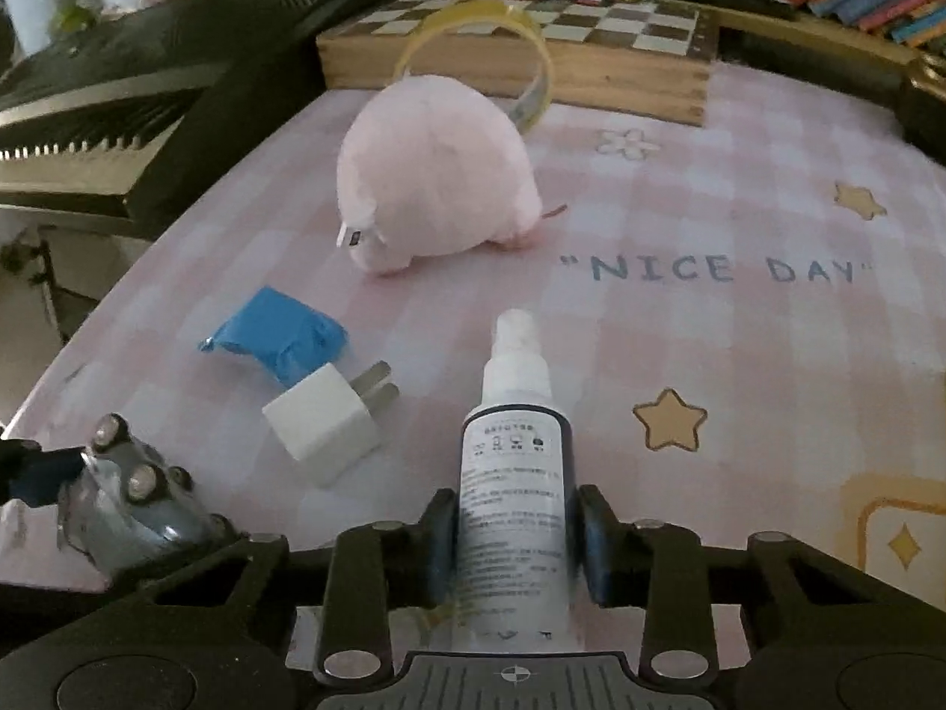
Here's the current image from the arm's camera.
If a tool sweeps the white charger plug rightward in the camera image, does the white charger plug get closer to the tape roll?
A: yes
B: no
A
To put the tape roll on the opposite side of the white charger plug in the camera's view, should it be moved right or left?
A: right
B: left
B
